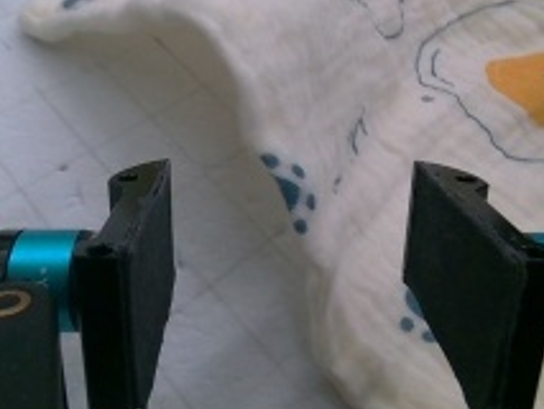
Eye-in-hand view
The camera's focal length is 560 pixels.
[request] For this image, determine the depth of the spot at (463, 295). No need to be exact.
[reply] Roughly 0.08 m
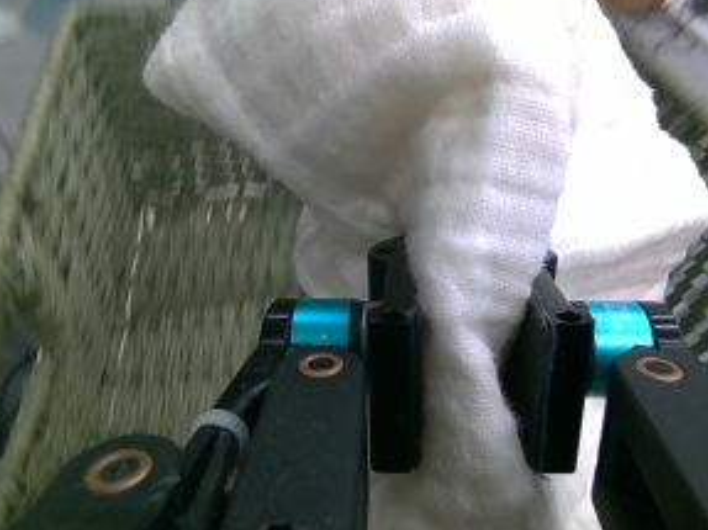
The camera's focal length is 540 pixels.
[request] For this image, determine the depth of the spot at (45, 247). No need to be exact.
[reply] Roughly 0.18 m
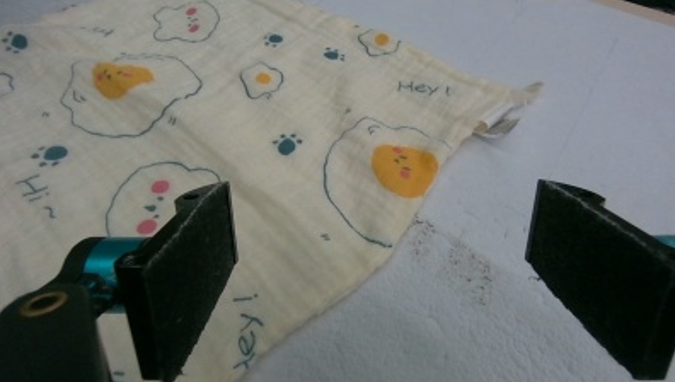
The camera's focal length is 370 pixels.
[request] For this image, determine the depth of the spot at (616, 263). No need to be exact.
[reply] Roughly 0.07 m
